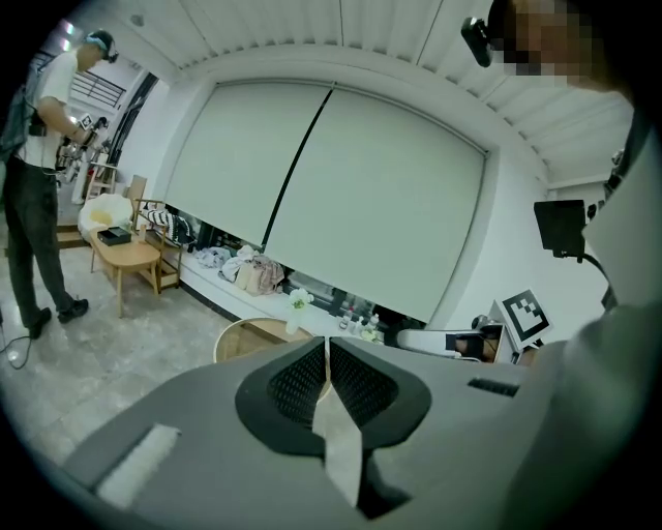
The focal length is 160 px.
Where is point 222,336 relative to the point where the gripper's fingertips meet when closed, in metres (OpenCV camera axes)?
(-0.554, 0.327, 0.556)

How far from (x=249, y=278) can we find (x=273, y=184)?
0.878 meters

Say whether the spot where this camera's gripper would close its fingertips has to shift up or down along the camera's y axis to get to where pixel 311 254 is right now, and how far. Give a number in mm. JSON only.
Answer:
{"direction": "up", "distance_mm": 129}

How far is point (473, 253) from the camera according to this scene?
1.112 metres

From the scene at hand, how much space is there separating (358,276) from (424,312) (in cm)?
75.3

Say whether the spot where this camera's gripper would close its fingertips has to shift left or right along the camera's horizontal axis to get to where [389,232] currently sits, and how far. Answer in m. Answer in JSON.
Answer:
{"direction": "right", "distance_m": 0.508}

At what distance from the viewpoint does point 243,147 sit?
129.4 centimetres

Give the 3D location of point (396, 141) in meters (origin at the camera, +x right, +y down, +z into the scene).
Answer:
(0.622, -1.132, 1.179)

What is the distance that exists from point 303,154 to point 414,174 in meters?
1.027

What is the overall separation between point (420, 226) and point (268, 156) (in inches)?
61.58

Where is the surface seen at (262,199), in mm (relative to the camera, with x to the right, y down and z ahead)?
(-635, -597, 1348)

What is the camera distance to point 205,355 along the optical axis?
0.879m

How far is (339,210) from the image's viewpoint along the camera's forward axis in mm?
1311

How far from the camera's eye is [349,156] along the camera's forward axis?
4.074ft

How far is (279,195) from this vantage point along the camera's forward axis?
1.337 m

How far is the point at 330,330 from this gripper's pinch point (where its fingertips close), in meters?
1.243

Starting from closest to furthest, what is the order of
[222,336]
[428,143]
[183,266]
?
[222,336], [428,143], [183,266]

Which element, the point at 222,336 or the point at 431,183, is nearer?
the point at 222,336

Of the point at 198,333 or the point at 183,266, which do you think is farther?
the point at 183,266

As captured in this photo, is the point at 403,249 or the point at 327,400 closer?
the point at 327,400

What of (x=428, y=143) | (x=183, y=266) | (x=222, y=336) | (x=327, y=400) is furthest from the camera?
(x=183, y=266)

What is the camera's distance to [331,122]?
120.7 centimetres

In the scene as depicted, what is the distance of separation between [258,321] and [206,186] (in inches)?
63.01

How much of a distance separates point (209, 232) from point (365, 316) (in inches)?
81.81

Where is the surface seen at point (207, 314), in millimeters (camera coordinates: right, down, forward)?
(-1196, 505, 1263)

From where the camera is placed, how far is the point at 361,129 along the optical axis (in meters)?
1.194

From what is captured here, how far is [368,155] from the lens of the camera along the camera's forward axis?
4.017 feet
